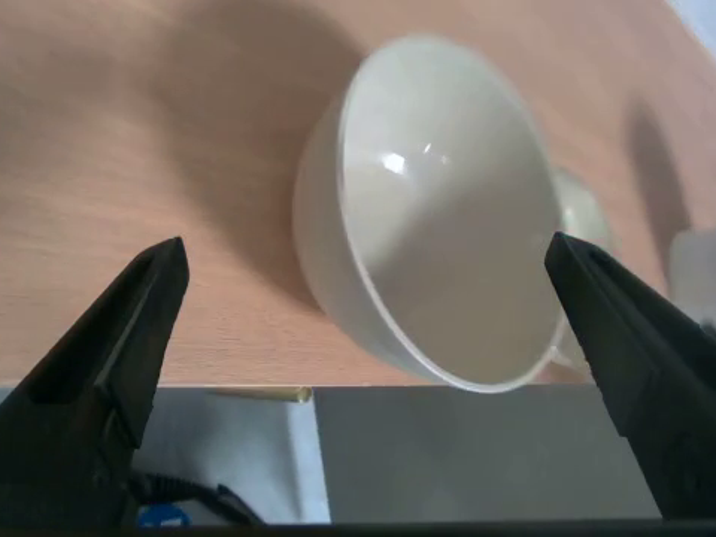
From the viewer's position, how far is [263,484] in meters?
1.027

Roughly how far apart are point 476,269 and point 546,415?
0.455 m

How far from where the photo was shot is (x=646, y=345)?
0.306ft

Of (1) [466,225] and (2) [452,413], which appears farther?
(2) [452,413]

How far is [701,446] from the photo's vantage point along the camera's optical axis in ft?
0.258

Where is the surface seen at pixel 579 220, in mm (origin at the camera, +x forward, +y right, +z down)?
(367, 164, -36)

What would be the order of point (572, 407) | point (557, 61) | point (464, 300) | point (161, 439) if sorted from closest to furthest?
point (464, 300), point (557, 61), point (572, 407), point (161, 439)

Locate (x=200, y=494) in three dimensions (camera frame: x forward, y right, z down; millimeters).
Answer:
(720, -241, 346)

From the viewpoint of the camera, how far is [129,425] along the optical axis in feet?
0.287

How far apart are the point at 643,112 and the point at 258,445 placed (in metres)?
0.906

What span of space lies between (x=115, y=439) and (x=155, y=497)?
26.95 inches

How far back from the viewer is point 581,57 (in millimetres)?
459

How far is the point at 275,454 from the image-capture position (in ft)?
3.458

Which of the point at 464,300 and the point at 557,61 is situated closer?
the point at 464,300

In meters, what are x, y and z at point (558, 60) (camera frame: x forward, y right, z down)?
(0.416, 0.168, -0.175)

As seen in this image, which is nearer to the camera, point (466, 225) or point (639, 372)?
point (639, 372)

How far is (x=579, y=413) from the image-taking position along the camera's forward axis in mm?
596

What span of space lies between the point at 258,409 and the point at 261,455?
101 mm

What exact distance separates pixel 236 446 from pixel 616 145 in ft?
2.857

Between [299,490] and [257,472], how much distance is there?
0.417 feet

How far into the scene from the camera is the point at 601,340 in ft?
0.351

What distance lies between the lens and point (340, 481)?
3.127 ft

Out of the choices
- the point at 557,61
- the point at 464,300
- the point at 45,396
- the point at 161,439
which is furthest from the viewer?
the point at 161,439
